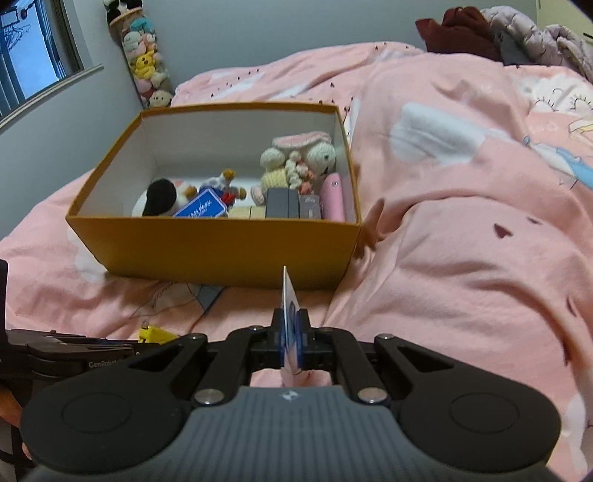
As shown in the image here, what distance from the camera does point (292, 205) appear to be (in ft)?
0.934

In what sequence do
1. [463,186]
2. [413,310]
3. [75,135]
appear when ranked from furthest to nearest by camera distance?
[75,135] > [463,186] > [413,310]

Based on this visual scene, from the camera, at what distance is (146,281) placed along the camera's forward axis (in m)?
0.305

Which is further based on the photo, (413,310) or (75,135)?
(75,135)

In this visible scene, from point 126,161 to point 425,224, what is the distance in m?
0.375

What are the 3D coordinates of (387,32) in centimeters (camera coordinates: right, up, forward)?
(65.0, 150.7, 139.7)

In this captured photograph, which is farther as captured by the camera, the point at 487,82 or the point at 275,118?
the point at 275,118

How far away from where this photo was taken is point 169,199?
10.75 inches

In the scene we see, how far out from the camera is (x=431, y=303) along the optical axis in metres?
0.123

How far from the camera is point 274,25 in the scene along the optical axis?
1.415m

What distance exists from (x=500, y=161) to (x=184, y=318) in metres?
0.350

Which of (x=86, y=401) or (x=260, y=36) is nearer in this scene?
(x=86, y=401)

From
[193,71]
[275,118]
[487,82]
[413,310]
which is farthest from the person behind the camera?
[193,71]

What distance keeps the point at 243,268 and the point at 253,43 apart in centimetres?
192.3

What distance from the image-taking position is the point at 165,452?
0.122 feet

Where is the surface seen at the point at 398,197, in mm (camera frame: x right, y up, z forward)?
(96, 49, 239)

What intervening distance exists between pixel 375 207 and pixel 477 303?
167 millimetres

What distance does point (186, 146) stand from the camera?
392mm

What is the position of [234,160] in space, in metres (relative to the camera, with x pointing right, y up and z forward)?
(-0.093, 0.142, 0.417)

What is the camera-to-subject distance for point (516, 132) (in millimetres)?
203

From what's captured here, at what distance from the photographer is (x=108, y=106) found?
1.330 metres

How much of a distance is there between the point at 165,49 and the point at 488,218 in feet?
7.302

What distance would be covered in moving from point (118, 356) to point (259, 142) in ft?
1.111
